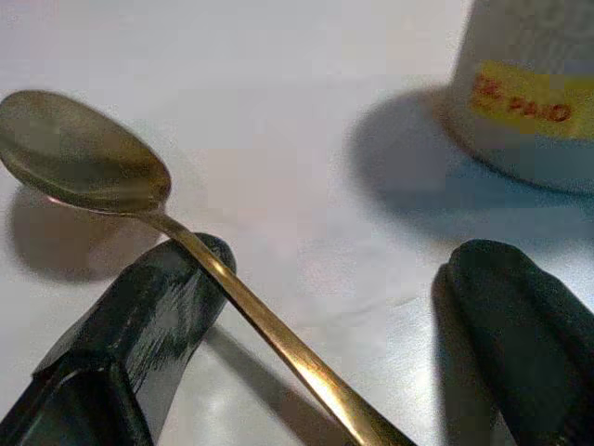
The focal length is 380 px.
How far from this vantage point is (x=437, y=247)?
0.355 feet

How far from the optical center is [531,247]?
106 mm

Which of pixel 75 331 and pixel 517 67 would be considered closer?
pixel 75 331

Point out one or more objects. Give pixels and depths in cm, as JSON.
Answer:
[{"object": "brass spoon", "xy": [139, 200], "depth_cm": 10.7}]

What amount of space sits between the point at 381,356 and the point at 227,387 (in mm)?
38

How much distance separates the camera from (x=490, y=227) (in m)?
0.111

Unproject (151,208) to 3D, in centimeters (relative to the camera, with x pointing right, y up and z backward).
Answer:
(-4.2, 0.4, -10.6)

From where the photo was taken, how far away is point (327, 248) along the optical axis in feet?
0.359

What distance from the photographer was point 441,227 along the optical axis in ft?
0.367

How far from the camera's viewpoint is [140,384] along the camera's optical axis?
6.2cm

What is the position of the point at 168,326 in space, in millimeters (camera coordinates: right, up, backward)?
(-25, -20, -71)

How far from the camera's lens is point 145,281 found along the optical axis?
7.0 cm

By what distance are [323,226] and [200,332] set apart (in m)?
0.047

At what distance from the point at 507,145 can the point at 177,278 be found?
4.06 inches

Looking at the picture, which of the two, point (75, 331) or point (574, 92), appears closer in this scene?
point (75, 331)

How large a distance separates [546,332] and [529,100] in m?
0.067

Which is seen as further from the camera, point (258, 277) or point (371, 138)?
point (371, 138)

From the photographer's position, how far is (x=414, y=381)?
0.088 metres
